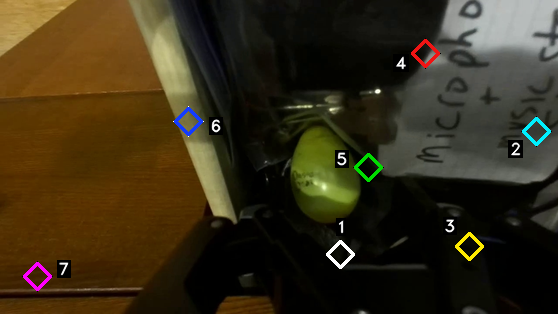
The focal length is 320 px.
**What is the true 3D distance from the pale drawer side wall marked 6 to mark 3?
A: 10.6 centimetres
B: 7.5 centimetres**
A

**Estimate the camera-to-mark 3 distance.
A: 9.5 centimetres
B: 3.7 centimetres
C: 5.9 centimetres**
A

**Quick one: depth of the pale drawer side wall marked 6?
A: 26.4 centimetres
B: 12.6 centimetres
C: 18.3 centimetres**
B

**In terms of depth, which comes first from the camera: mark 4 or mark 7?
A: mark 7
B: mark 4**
B

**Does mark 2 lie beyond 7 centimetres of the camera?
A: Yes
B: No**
A

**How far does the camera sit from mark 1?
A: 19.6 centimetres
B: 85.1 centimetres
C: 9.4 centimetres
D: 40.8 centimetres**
A

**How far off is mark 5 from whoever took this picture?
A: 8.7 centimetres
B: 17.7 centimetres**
B

